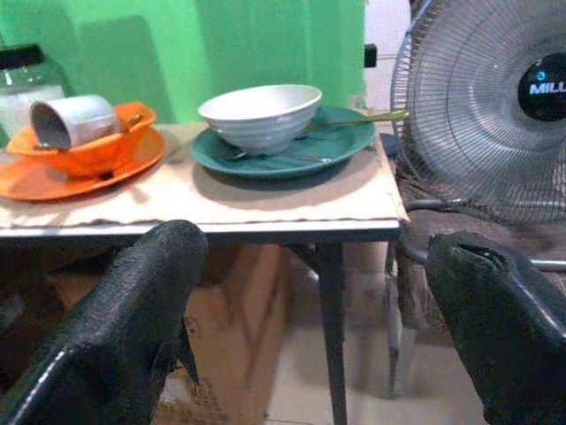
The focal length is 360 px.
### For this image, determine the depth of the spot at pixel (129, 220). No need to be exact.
355 millimetres

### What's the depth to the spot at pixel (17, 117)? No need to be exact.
527 millimetres

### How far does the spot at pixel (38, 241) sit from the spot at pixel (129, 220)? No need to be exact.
89 millimetres

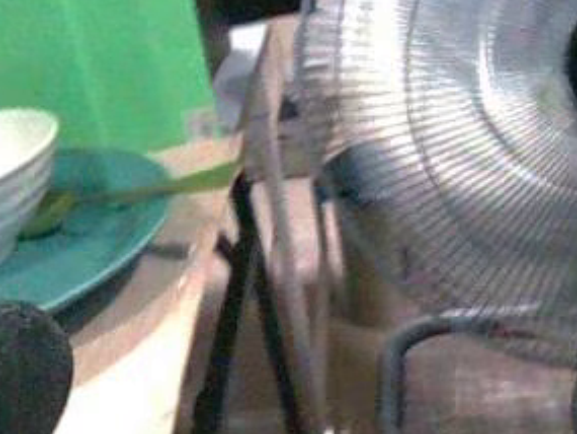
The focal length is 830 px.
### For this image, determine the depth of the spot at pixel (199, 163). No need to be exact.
513 millimetres

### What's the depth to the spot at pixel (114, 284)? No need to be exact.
380 millimetres

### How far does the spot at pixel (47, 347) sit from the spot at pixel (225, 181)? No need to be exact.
363 millimetres

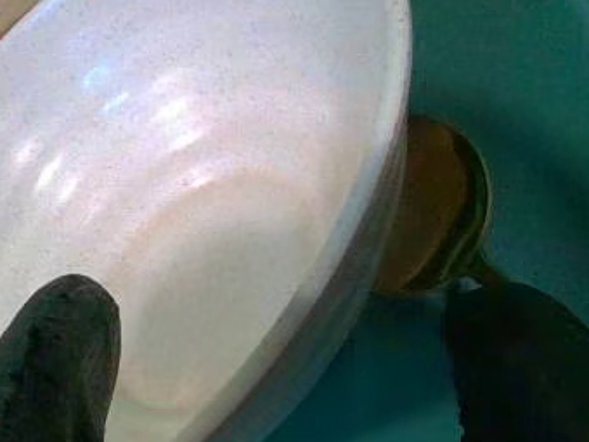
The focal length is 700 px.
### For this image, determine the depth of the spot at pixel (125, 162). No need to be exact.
191 millimetres

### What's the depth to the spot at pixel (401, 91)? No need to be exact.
98 millimetres

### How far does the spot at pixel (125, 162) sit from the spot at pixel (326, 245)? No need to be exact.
110 millimetres

